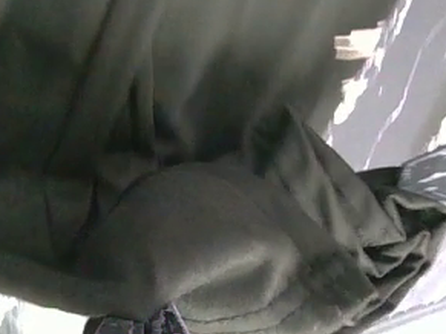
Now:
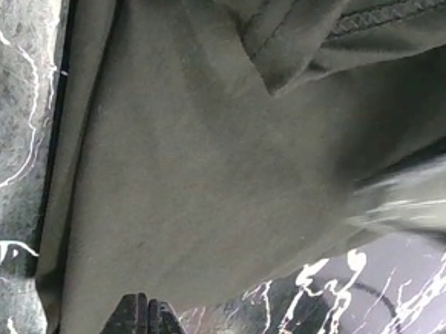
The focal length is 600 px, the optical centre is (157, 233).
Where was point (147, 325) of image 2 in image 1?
on the gripper
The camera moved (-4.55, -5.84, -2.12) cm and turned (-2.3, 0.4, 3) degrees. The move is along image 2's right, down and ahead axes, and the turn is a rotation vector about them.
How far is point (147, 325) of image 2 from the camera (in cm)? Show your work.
Same point in image 1: it moves with the camera, so can't triangulate
Depth by eye ≈ 12.4 cm
